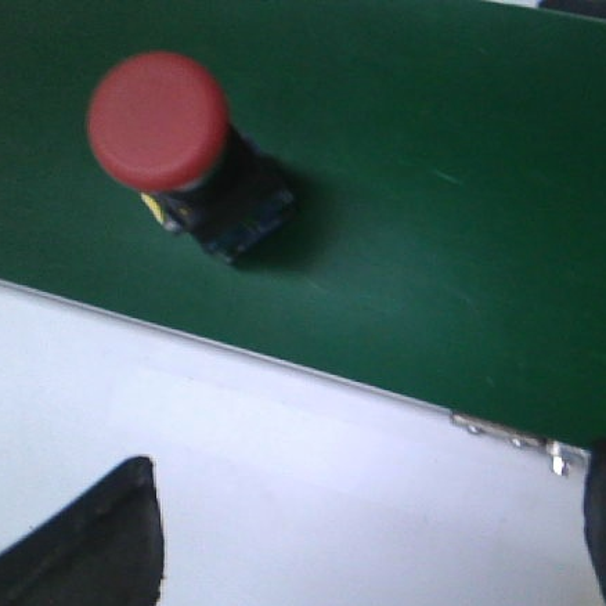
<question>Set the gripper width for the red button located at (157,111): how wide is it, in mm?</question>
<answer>37</answer>
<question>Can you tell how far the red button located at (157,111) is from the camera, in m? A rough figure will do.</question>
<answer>0.18</answer>
